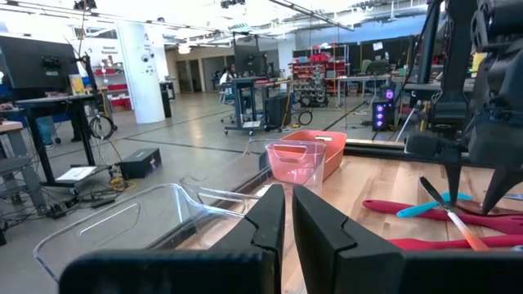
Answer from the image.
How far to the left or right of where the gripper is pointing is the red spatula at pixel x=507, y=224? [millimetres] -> 277 millimetres right.
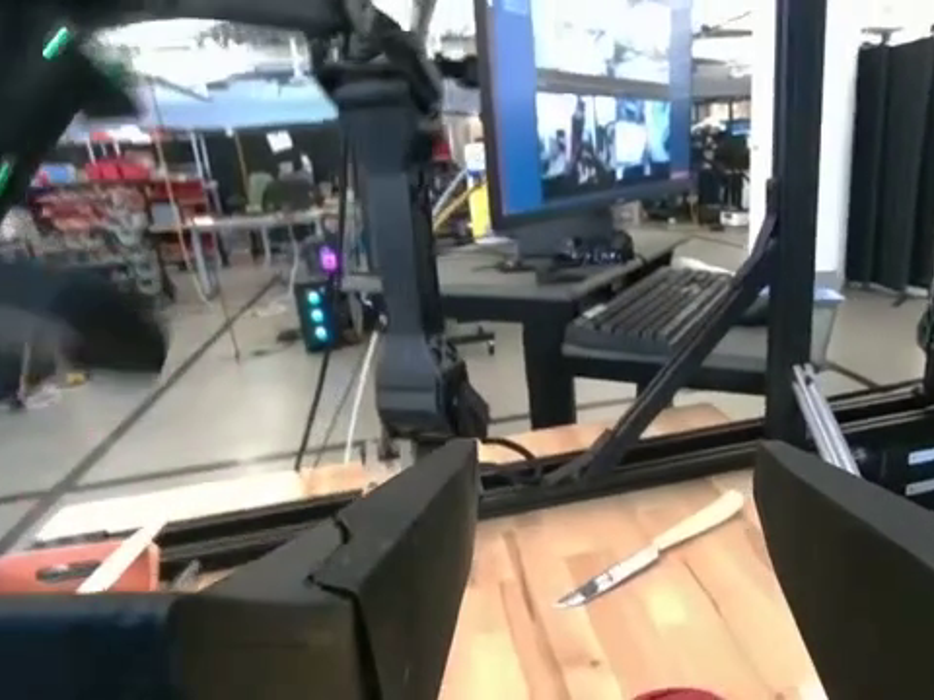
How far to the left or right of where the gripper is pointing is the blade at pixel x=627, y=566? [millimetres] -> 43 millimetres right.
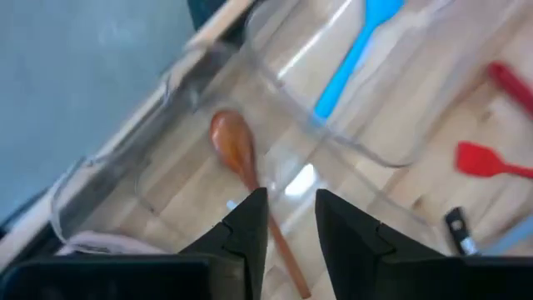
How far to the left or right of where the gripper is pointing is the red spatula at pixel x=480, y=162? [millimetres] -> 255 millimetres right.
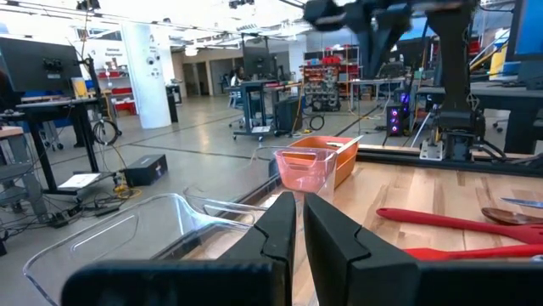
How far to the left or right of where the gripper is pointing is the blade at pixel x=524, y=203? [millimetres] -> 327 millimetres right.
